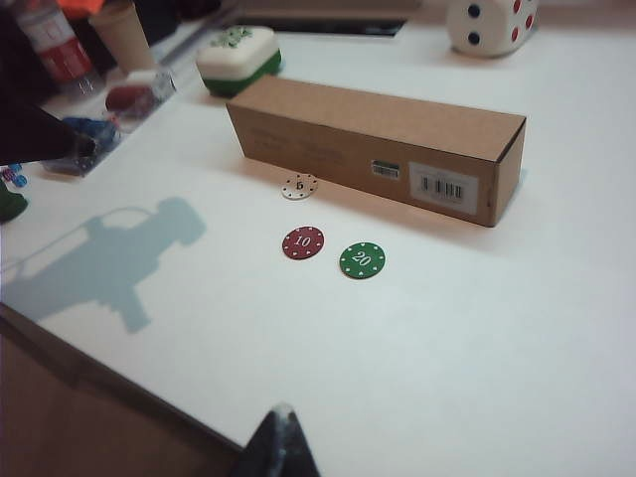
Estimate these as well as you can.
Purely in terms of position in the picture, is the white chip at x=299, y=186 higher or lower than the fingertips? Higher
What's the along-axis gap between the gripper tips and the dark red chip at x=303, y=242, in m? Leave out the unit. 0.282
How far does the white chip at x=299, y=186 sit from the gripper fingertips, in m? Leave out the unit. 0.380
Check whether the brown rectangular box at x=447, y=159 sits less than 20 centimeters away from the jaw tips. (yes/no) No
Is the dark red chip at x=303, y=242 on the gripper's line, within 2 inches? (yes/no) No
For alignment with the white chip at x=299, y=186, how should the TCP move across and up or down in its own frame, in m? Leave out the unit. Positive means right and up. -0.024, -0.117
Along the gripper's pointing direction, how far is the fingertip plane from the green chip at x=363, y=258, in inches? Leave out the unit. 9.9
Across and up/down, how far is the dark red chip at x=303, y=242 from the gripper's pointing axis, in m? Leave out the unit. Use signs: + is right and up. -0.015, -0.136
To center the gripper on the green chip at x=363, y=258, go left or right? right
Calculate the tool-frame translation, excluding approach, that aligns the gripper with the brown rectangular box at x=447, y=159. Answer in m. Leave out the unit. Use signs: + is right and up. 0.100, -0.052
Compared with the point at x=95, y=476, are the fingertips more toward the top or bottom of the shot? Top
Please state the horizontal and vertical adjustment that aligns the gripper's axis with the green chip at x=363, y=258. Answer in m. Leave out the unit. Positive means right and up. 0.037, -0.132
